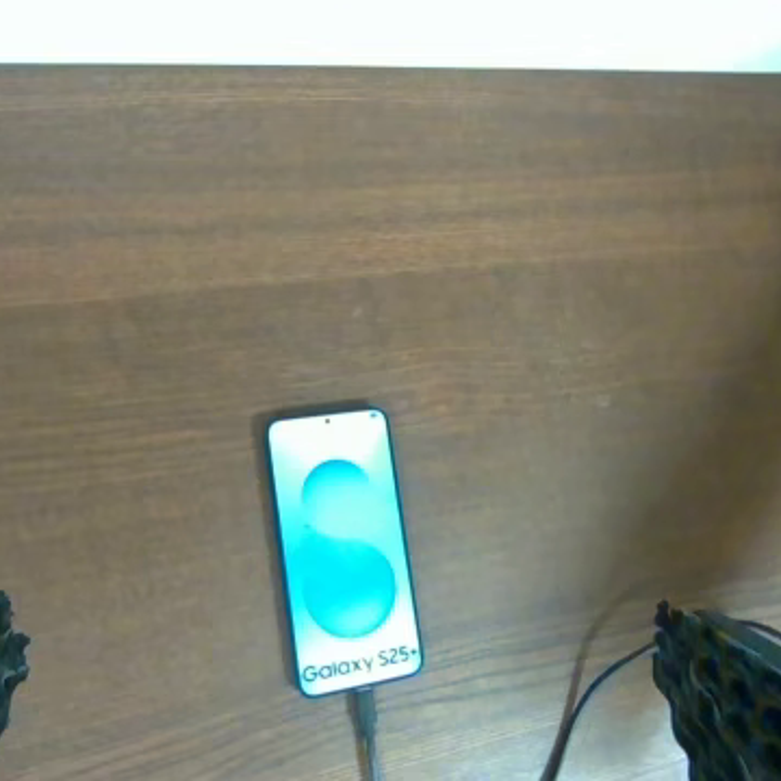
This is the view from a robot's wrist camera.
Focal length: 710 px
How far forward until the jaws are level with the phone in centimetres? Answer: ~26.6 cm
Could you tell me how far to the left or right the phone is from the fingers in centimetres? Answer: left by 0.8 cm
